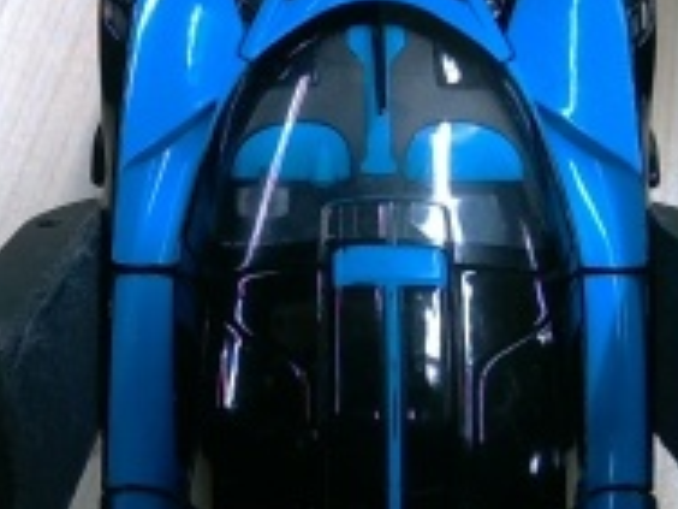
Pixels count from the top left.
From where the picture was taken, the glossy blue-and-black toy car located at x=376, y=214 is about 75 mm away.
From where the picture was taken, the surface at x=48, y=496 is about 72 mm away.
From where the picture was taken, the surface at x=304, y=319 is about 74 mm away.
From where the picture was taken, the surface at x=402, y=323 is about 72 mm away.
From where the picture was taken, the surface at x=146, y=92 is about 82 mm away.
